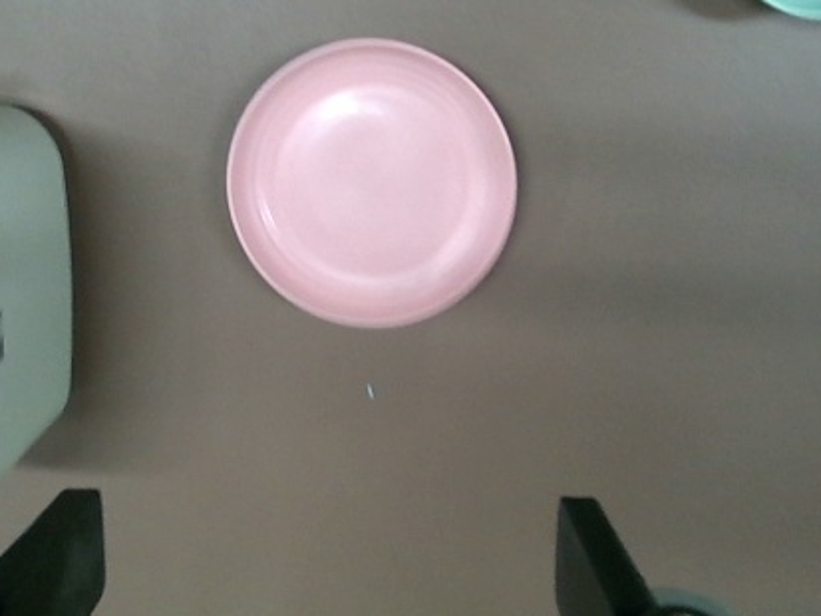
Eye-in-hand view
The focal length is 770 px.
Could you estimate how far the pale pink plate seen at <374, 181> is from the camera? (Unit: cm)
approximately 54.5 centimeters

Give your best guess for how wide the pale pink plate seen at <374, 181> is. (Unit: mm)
approximately 204 millimeters

